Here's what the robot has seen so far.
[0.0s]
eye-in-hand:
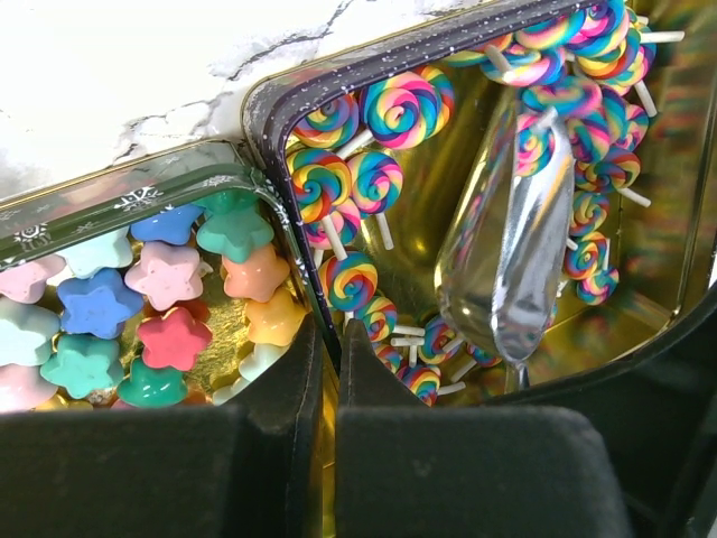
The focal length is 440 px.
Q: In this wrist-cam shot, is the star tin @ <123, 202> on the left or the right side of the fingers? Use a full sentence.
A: The lateral correction needed for the star tin @ <123, 202> is to the left.
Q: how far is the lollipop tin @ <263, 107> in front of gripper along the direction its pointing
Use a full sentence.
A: Ignoring sideways offset, the lollipop tin @ <263, 107> is ahead of the fingertips along the approach axis by 3.2 cm.
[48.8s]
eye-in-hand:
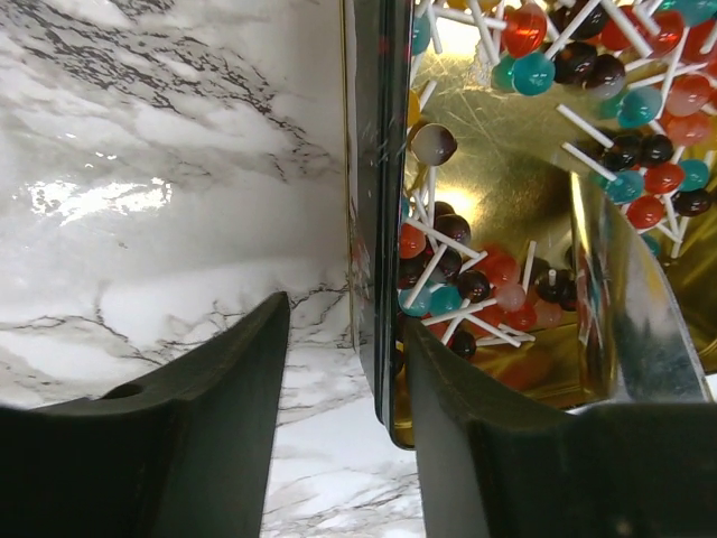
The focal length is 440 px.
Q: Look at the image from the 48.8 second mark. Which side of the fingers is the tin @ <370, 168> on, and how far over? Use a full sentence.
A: Centering the tool tip on the tin @ <370, 168> calls for a sideways translation of 0.9 cm to the right.
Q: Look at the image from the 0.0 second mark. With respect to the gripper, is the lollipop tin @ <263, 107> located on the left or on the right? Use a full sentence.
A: Aligning the TCP with the lollipop tin @ <263, 107> requires a shift to the left.
